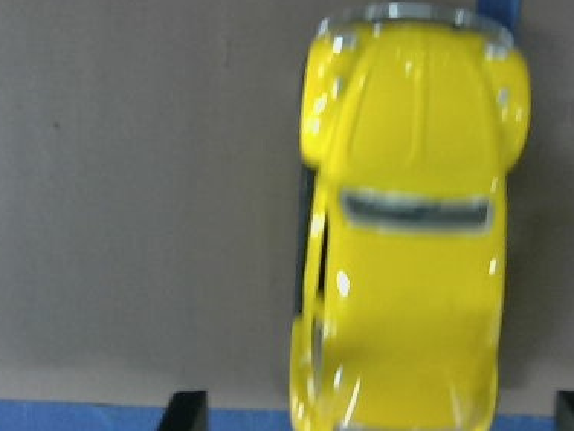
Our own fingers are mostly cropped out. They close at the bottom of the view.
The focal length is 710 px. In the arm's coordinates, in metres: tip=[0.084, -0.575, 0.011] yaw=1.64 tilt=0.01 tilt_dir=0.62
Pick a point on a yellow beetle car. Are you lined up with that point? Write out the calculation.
Yellow beetle car: at (415, 87)
Going straight down, the gripper lands at: (378, 420)
Error right in the picture: about 0.007 m
Error up in the picture: about 0.075 m
Picture right, in the arm's axes = (cos(yaw), sin(yaw)) = (cos(1.64), sin(1.64)) = (-0.069, 0.998)
Picture up, in the arm's axes = (-sin(yaw), cos(yaw)) = (-0.998, -0.069)
Move = error right * picture right + error up * picture up = 0.007 * (-0.069, 0.998) + 0.075 * (-0.998, -0.069) = (-0.075, 0.002) m
Goal = tip + move = (0.084, -0.575) + (-0.075, 0.002) = (0.009, -0.573) m
Distance to move = sqrt((-0.075)^2 + 0.002^2) = 0.075 m
Lined up (within 0.02 m)? 0.075 >= 0.02, so no
